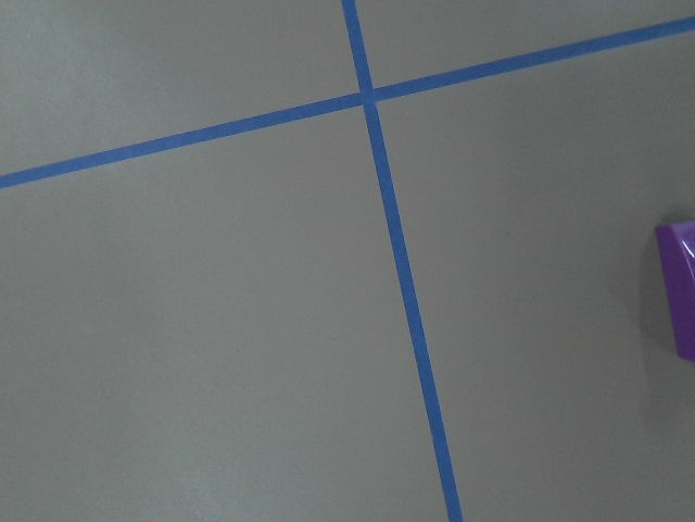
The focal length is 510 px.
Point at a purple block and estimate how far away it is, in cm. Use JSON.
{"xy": [677, 238], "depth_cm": 34.1}
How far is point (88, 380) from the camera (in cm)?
38.6
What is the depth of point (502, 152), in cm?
36.3
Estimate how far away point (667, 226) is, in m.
0.345
